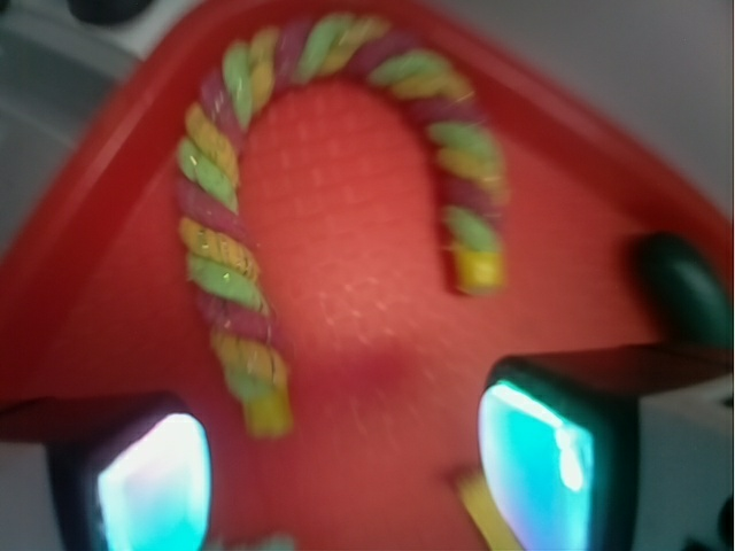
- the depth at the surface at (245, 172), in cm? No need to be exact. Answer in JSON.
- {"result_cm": 12}
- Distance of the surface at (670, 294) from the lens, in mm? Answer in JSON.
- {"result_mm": 122}
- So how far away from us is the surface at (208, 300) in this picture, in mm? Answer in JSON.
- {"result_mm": 103}
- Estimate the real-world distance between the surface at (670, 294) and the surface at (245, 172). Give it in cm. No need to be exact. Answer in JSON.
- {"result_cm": 15}
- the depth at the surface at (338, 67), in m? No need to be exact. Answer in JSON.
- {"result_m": 0.12}
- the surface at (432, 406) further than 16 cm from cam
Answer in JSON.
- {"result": false}
